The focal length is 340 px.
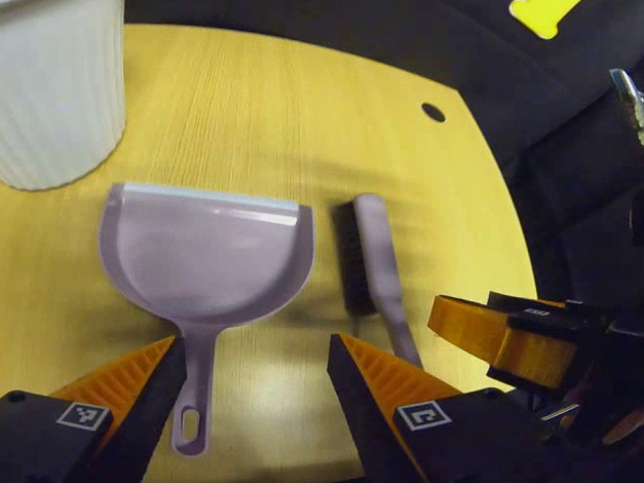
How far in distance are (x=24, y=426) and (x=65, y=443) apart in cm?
1.6

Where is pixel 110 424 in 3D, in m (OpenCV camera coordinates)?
(-0.055, 0.061, 0.065)

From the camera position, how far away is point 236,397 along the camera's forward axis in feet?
0.724

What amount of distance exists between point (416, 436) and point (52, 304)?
0.260 metres

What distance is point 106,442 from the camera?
0.057m

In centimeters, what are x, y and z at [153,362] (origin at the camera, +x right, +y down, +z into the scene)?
(-6.6, 5.8, 11.4)

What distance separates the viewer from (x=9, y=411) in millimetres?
48

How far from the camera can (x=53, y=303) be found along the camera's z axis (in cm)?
18.8

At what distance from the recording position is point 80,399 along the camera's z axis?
75 millimetres

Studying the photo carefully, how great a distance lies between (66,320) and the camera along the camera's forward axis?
18.9cm

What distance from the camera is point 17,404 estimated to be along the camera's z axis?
54 mm

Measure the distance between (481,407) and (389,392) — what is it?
35 millimetres

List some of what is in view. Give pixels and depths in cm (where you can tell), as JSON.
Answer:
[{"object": "white garbage bin", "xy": [31, 74]}, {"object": "yellow desk", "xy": [5, 307], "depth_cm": 16.6}, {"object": "dustpan", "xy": [202, 260]}]

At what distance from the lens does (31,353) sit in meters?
0.165

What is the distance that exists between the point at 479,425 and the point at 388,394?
0.039m
